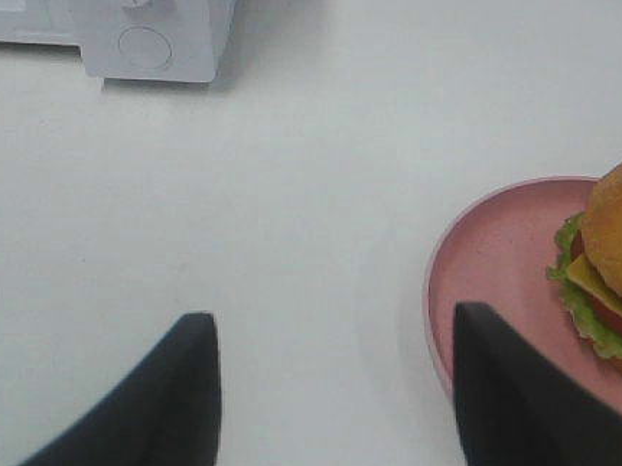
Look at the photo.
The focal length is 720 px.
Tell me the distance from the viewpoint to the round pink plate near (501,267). 42.5cm
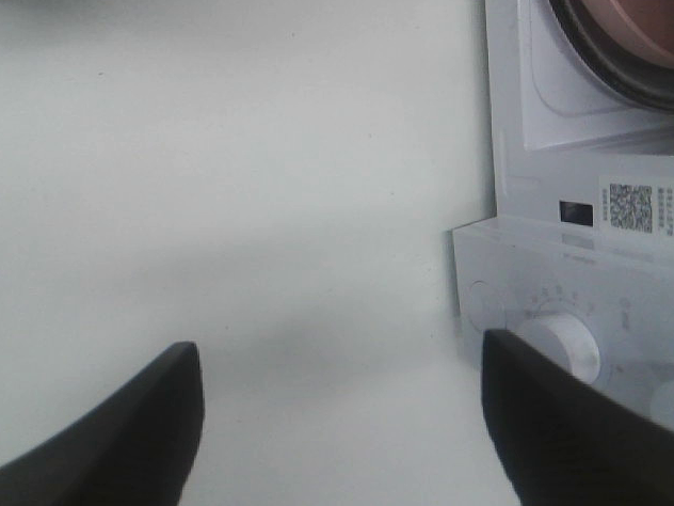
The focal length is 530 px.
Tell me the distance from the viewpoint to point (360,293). 34.0cm
